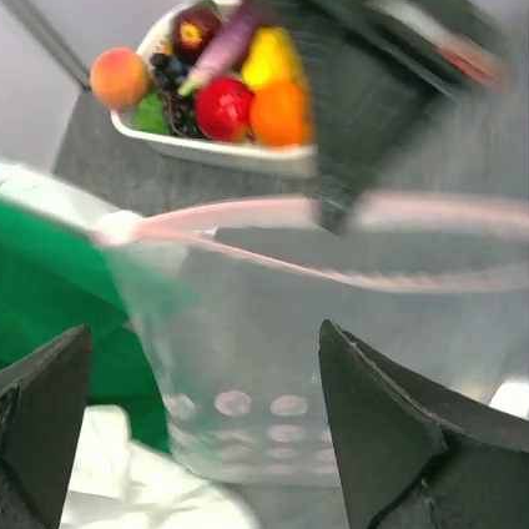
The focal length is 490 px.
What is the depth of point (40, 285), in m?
0.332
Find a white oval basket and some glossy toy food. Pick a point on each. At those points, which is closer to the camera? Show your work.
White oval basket: at (227, 157), depth ≈ 62.3 cm
Glossy toy food: at (226, 105), depth ≈ 55.9 cm
Depths: 55.9 < 62.3
Closer to the camera: glossy toy food
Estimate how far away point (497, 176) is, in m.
0.539
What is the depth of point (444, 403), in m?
0.090
